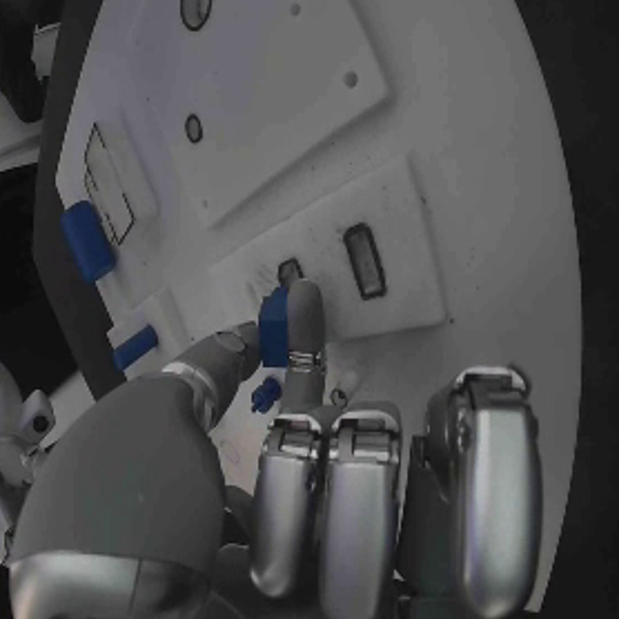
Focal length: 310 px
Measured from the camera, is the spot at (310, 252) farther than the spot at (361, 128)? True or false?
true
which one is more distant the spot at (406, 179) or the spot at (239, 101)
spot at (239, 101)
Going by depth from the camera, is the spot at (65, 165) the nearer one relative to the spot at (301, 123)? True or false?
false
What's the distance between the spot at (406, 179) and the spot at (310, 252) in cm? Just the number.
4.6
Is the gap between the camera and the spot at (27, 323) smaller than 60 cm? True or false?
false
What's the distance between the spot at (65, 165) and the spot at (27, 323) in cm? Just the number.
152.9
